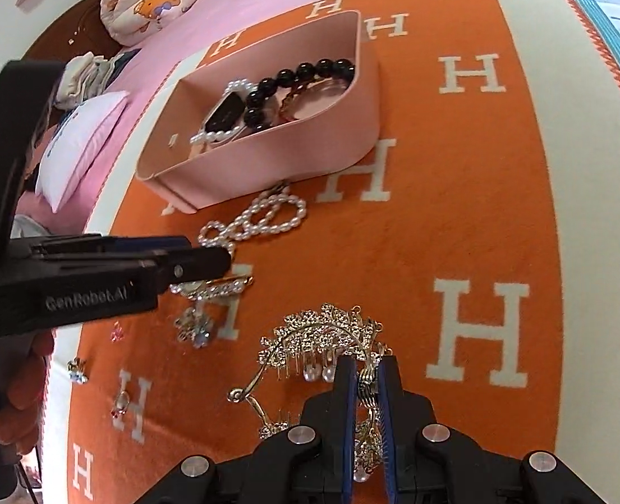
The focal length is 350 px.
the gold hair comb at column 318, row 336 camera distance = 14 centimeters
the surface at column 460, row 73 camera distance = 19 centimeters
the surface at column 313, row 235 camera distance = 19 centimeters
